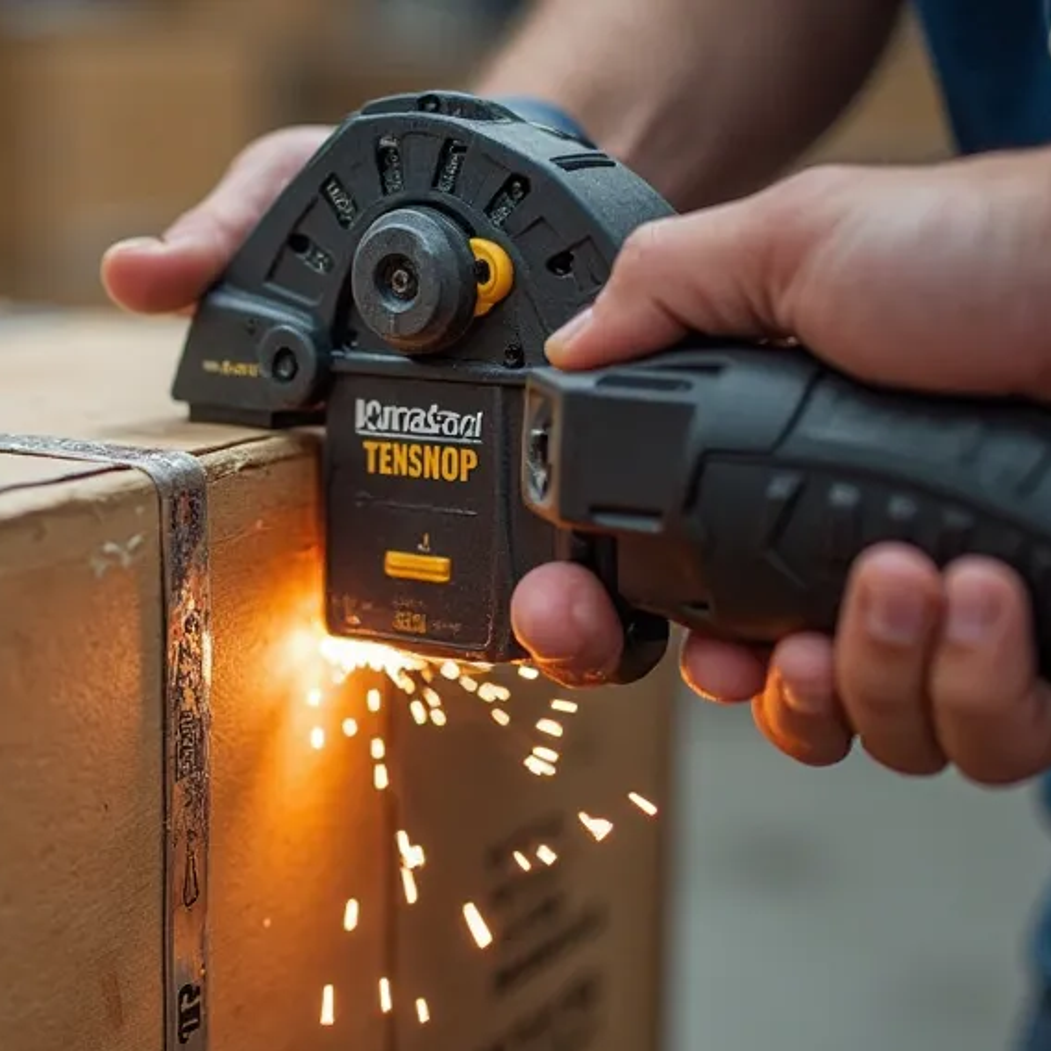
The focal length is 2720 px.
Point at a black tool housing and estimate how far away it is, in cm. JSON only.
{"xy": [419, 354], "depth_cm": 76.7}
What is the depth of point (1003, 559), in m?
0.66
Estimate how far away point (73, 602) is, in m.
0.70
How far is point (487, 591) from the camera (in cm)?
75.8
